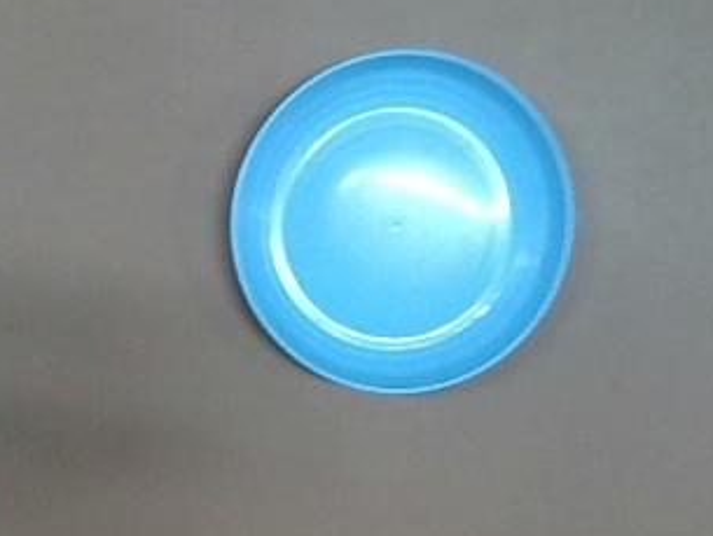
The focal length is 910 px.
* **the surface at (384,485) z distance from camera:** 23 inches
* **point-to-point distance the surface at (688,387)–the surface at (64,394):** 15 inches
* **the surface at (260,466) depth from viewpoint:** 22 inches
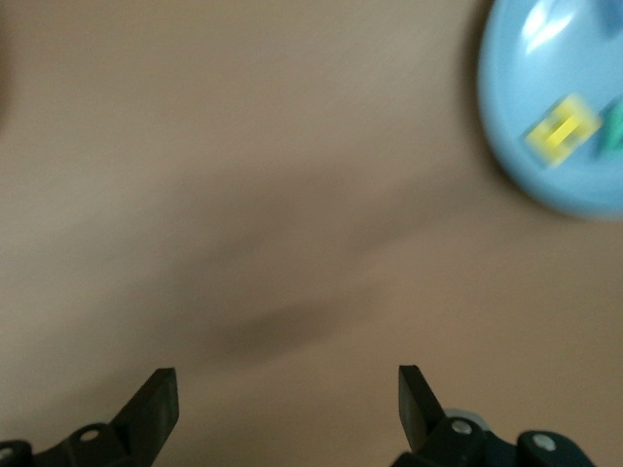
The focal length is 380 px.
* **the surface at (97,418) z distance from camera:** 13 inches
* **point-to-point distance the surface at (217,399)–the surface at (150,426):** 8 inches
* **the surface at (167,56) depth from viewpoint:** 10 inches
